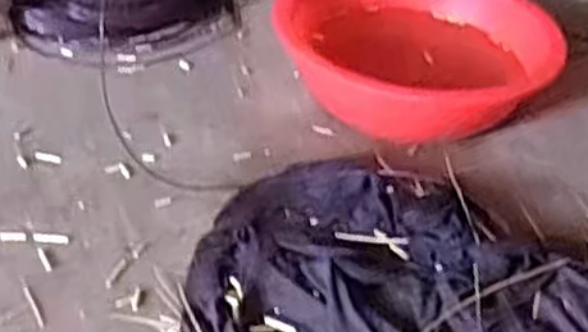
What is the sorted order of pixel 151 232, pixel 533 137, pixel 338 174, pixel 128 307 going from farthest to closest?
pixel 533 137
pixel 338 174
pixel 151 232
pixel 128 307

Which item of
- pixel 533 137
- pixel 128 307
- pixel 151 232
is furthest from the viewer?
pixel 533 137

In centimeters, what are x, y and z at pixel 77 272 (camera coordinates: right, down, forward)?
(-30.9, 15.2, 131.1)

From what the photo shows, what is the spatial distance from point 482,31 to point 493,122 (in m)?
0.30

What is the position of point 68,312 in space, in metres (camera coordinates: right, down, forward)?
(-0.307, 0.199, 1.248)

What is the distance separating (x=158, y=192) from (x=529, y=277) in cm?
58.5

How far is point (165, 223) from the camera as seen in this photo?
141.0 centimetres

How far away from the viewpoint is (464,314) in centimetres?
126.5

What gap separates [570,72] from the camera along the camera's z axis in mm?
1950

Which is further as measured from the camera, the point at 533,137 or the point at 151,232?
the point at 533,137

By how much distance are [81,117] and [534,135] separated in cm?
86.6

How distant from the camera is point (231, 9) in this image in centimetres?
206.3

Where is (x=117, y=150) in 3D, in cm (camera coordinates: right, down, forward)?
(-30.0, -2.6, 156.6)

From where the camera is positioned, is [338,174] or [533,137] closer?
[338,174]

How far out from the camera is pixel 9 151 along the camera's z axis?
153.1 centimetres

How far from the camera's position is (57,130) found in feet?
5.26

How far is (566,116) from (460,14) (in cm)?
30.8

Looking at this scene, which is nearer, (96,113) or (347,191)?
(347,191)

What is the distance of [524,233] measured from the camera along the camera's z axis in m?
1.41

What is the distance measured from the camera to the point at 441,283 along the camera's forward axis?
1.32 meters

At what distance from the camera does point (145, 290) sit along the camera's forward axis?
1.28m

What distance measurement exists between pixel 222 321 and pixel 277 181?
1.152ft

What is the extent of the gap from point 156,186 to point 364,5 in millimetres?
760
